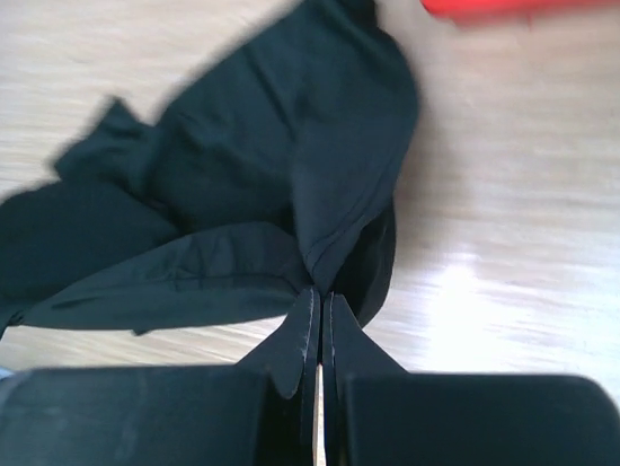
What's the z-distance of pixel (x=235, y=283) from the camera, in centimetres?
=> 32.3 centimetres
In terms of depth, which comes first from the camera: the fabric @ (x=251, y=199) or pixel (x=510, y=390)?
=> Pixel (x=510, y=390)
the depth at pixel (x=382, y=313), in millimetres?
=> 413 millimetres
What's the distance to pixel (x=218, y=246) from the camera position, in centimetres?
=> 32.8 centimetres
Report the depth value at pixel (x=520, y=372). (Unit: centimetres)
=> 35.4 centimetres
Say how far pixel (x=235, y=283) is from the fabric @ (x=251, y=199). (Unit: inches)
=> 6.2 inches
